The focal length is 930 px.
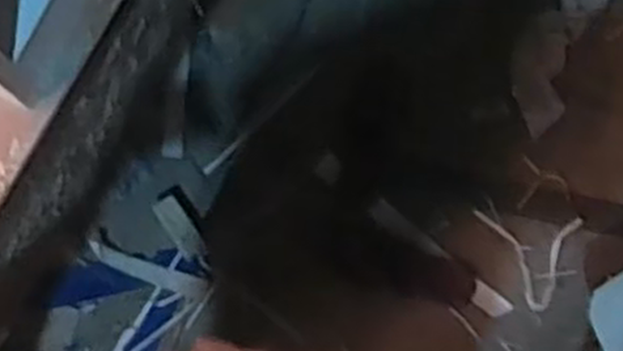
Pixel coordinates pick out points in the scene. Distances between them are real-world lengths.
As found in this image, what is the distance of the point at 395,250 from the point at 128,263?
0.437 meters

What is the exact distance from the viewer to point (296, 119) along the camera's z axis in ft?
5.093

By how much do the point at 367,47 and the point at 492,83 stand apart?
0.222 meters

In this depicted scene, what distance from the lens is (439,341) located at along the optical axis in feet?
4.868

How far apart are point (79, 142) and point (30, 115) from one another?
0.180 metres

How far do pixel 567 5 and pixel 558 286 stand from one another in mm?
474

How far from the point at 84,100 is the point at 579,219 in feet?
2.971

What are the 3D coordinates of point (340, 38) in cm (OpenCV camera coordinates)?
(5.1, -23.0, 156.7)

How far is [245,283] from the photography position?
151.8cm

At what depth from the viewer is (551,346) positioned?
4.808 ft

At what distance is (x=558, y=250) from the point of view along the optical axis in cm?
150.1

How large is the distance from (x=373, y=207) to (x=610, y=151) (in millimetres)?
408

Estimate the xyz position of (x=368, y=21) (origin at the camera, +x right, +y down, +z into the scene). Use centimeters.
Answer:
(9.7, -25.9, 157.2)

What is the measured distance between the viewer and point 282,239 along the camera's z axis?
152.8 cm

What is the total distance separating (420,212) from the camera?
5.060 ft

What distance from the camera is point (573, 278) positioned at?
1.482m

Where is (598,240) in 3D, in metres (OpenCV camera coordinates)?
(0.464, 0.105, 1.481)

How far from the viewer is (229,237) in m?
1.528
